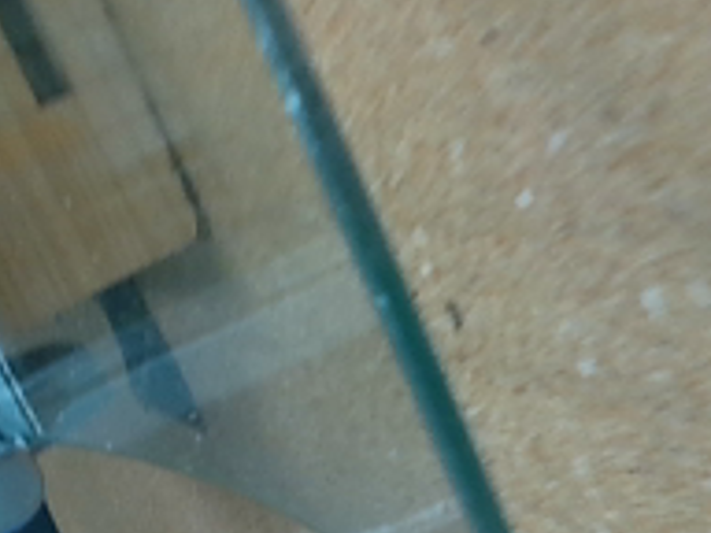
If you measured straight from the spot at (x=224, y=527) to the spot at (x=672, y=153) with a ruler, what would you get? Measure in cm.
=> about 29.7 cm
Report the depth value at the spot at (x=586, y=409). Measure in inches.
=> about 7.5 in
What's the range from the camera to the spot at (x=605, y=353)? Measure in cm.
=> about 17.9 cm
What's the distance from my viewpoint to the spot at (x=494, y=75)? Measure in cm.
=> about 16.8 cm
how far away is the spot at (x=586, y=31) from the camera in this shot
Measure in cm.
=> about 15.0 cm
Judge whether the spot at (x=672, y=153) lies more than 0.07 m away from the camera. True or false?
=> true
